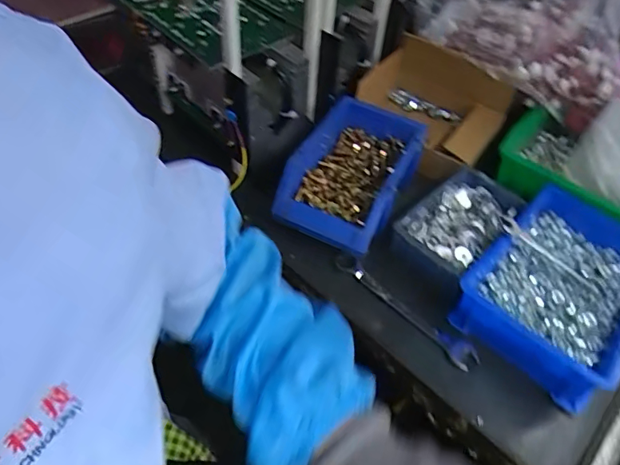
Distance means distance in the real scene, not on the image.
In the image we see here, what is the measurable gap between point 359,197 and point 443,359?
0.640 ft

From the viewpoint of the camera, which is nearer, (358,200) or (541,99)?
(358,200)

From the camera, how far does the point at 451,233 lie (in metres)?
0.509

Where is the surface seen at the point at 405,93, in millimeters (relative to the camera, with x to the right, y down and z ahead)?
(138, -200, 693)

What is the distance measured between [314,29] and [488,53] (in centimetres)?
22.9

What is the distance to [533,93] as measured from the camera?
59.0 centimetres

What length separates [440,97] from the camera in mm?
666

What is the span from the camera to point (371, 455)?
0.973ft

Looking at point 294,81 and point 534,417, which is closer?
point 534,417

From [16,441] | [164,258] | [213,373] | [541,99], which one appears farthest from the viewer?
[541,99]

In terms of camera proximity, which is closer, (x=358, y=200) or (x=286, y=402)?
(x=286, y=402)

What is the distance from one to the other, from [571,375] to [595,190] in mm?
208

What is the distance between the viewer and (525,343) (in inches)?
16.36

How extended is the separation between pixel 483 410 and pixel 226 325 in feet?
0.777

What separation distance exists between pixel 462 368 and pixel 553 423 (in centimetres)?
8.8

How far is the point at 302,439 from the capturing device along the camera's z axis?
0.988 feet

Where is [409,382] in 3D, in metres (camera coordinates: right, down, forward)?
(0.095, 0.142, 0.456)

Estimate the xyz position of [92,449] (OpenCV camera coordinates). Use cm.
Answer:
(-8.9, 8.9, 20.5)

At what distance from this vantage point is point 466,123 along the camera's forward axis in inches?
24.21

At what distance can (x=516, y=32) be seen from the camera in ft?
1.877

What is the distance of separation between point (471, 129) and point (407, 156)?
0.342ft

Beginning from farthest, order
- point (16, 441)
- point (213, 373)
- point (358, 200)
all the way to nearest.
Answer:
point (358, 200)
point (213, 373)
point (16, 441)

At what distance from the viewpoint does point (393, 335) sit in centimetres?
47.0
